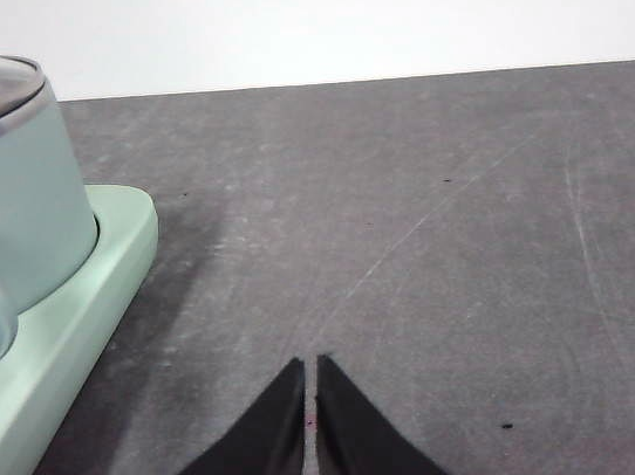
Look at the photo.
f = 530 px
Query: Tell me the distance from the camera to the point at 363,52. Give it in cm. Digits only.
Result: 67.1
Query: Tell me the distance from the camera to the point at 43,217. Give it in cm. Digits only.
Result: 25.2
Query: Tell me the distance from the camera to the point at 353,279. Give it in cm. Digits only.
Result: 34.2
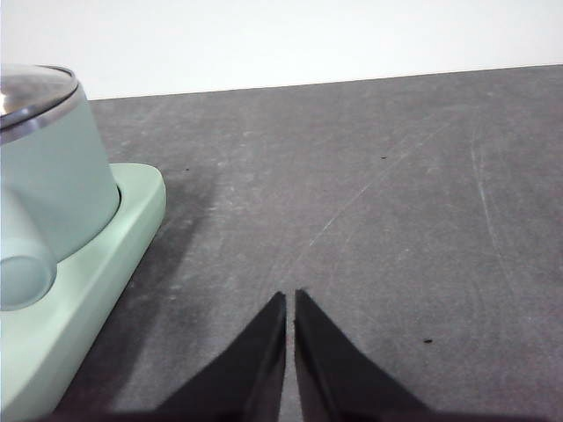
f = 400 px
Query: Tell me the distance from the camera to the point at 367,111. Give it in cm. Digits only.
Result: 56.3
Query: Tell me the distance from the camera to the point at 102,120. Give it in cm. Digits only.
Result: 63.0
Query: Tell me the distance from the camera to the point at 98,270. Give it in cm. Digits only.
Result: 24.2
